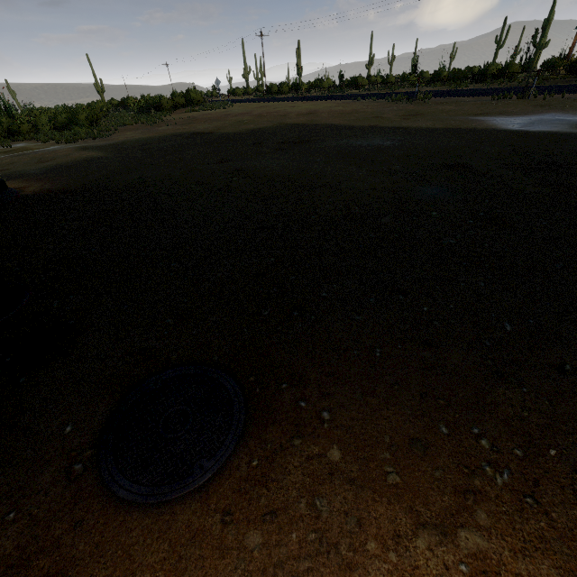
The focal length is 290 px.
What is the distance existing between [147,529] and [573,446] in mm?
2185

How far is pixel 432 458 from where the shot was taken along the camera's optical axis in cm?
152

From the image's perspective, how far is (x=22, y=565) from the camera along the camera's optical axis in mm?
1275

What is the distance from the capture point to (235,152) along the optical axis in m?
9.51

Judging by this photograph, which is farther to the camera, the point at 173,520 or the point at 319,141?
the point at 319,141

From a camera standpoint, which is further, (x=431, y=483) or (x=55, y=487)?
(x=55, y=487)

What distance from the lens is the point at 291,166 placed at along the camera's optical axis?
709 cm

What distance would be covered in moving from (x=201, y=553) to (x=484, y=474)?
139cm

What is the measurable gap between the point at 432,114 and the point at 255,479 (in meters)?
15.9

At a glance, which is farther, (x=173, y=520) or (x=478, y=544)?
(x=173, y=520)

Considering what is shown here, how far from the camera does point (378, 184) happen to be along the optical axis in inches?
211

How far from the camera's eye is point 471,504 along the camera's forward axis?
134 cm

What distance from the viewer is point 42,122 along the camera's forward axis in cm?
2325

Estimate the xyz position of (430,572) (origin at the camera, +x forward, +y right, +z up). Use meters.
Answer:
(1.15, 0.56, -1.13)

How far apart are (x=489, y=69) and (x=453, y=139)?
27.2 metres

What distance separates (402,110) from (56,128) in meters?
26.8

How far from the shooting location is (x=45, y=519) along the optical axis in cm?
141

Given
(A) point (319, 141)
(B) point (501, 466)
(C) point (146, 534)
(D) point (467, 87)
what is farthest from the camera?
(D) point (467, 87)

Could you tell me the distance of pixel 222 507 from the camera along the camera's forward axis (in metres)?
1.41

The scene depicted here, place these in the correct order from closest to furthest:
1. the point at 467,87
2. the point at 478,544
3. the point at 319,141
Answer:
the point at 478,544, the point at 319,141, the point at 467,87

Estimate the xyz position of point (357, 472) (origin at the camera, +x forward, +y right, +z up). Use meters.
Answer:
(1.49, 0.36, -0.95)

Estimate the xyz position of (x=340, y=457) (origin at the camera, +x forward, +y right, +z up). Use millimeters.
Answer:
(1559, 280, -913)

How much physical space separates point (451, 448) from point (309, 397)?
2.69 ft
